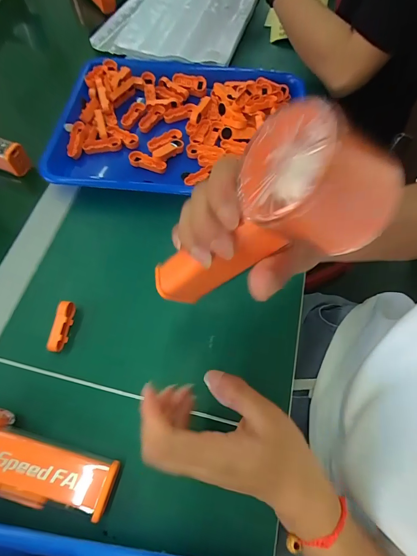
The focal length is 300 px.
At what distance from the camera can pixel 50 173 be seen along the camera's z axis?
0.35 meters

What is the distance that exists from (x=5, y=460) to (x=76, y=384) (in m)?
0.07

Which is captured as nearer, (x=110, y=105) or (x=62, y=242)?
(x=62, y=242)

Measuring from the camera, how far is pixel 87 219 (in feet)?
1.16

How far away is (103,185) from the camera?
356 millimetres

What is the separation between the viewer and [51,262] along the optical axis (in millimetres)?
332

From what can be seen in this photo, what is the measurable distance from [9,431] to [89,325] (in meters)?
0.11

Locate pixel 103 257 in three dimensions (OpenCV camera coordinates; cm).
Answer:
(-12.3, -2.4, 35.0)

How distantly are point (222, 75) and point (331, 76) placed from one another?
159 mm

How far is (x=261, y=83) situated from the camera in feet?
1.44

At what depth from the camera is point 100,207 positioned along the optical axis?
358 mm

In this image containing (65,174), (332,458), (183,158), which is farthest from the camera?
(183,158)

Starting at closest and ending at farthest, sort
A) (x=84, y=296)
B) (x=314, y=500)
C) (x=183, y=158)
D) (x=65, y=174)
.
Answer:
(x=314, y=500)
(x=84, y=296)
(x=65, y=174)
(x=183, y=158)

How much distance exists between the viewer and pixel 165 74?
44.0cm

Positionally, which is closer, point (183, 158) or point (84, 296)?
point (84, 296)

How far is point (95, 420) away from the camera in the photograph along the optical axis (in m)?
0.27

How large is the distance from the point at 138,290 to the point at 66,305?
7.6 centimetres

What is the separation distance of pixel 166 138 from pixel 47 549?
1.425 feet

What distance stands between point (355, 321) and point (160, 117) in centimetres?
37.9

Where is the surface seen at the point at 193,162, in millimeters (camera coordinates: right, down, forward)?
(-21, -157, 410)

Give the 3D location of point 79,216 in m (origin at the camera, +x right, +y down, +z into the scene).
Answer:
(-0.152, -0.073, 0.352)

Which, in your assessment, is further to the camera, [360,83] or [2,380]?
[360,83]

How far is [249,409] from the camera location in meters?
0.21
